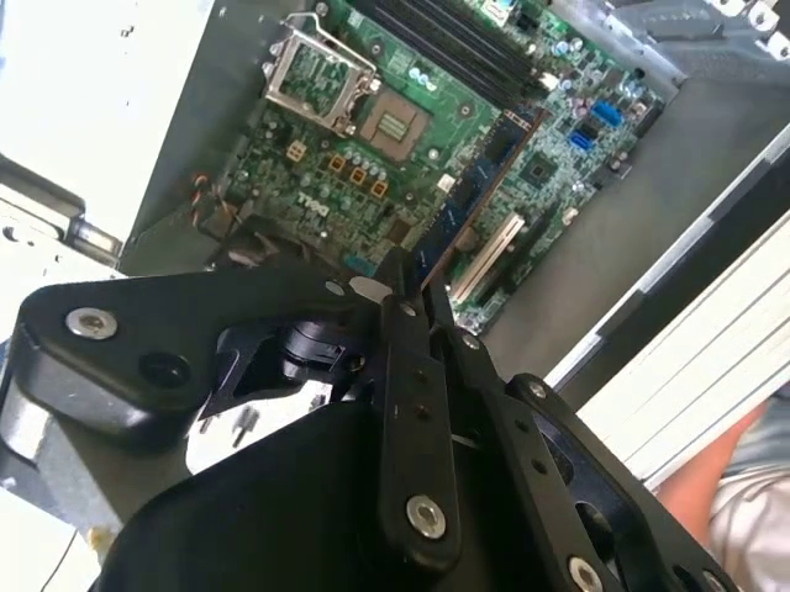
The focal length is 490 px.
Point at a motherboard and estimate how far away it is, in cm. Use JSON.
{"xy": [448, 130], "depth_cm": 35.8}
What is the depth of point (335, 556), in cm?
6.1
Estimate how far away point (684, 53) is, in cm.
29.9
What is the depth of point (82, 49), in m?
0.213
